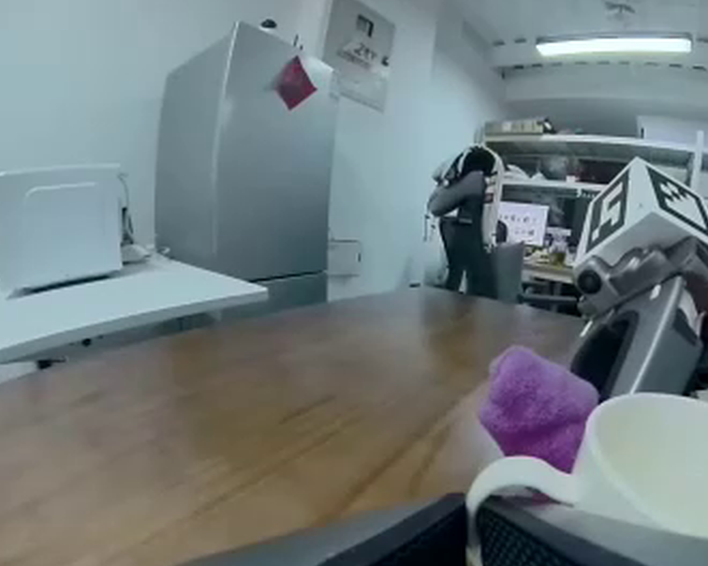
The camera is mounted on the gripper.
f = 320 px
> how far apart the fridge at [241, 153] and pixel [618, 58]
Around 3.6 meters
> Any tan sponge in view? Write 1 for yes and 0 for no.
0
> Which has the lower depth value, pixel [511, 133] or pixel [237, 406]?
Pixel [237, 406]
